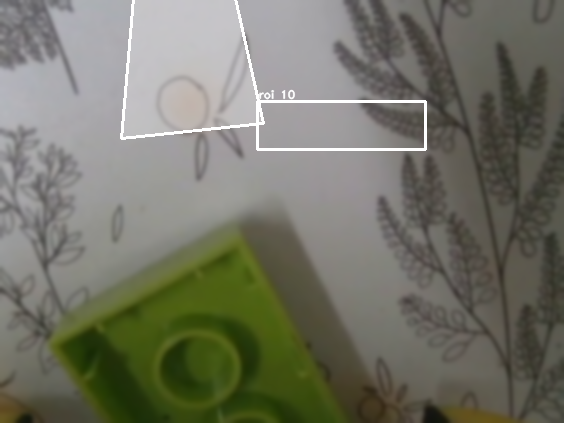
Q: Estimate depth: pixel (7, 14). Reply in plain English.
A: About 7.7 centimetres.
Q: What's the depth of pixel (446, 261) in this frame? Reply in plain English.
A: Roughly 9.8 centimetres from the viewpoint.
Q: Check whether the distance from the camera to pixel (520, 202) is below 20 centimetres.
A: Yes.
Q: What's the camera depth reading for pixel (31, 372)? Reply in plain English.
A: 8.9 centimetres or so.
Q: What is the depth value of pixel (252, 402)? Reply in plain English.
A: About 8.7 centimetres from the camera.
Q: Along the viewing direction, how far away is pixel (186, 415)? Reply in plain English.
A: I'd say 8.8 centimetres.
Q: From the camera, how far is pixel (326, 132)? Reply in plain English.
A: Maybe 8.9 centimetres.
